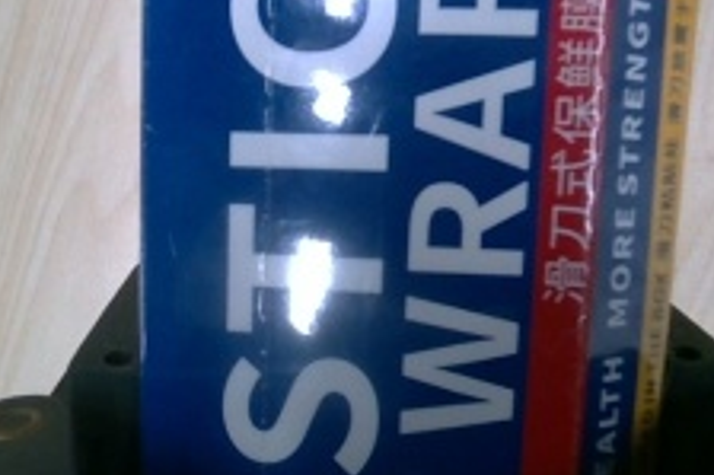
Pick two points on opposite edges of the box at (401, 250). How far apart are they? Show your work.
Actual size: about 5.1 cm
Endpoints: (146, 249), (672, 253)
Apparent size = sqrt((672 - 146)^2 + (253 - 249)^2) = 526 px
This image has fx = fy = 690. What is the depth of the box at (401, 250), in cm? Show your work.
Depth = focal length * actual size / apparent size = 690 * 5.1 / 526 = 6.7 cm
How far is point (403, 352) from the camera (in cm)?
6.6
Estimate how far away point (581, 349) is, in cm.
6.6
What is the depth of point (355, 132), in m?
0.064
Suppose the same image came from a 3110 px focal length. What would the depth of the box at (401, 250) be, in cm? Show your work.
Depth = focal length * actual size / apparent size = 3110 * 5.1 / 526 = 30.2 cm
